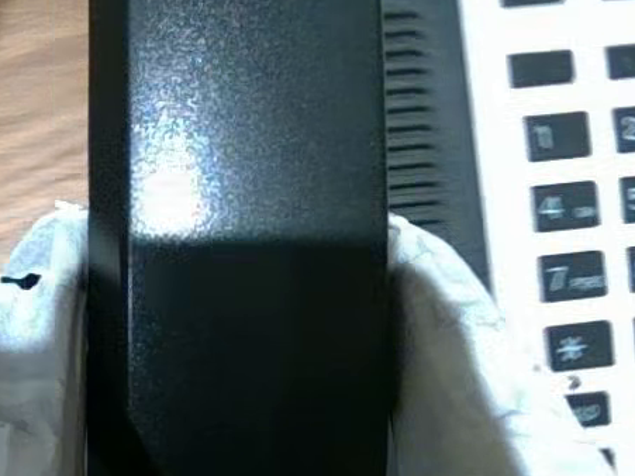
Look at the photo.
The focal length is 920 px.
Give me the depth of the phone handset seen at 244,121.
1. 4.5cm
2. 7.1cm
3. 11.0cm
3
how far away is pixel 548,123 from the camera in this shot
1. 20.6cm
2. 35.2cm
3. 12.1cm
1
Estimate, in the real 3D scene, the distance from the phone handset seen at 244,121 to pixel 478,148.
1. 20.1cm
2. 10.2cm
2
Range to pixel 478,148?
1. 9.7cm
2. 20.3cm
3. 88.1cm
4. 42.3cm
2
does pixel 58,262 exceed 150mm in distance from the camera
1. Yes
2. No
2
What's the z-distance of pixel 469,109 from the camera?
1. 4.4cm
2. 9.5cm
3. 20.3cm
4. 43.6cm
3
